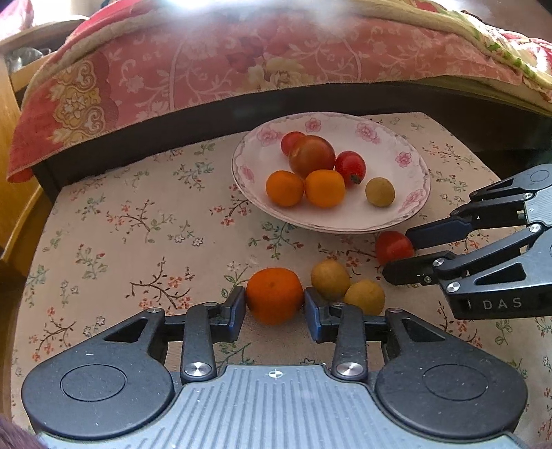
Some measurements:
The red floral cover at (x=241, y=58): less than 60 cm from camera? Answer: Yes
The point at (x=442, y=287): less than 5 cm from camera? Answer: No
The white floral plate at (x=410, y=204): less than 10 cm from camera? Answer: No
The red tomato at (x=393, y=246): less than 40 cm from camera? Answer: Yes
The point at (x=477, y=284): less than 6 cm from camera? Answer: No
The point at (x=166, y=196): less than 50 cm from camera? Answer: Yes
